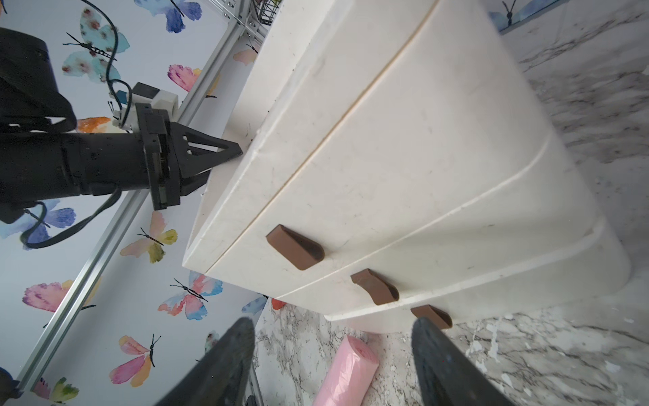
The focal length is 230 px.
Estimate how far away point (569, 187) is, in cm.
9.9
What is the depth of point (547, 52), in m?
0.285
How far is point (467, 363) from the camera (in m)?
0.070
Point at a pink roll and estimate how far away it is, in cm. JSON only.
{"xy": [348, 379], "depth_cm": 26.7}
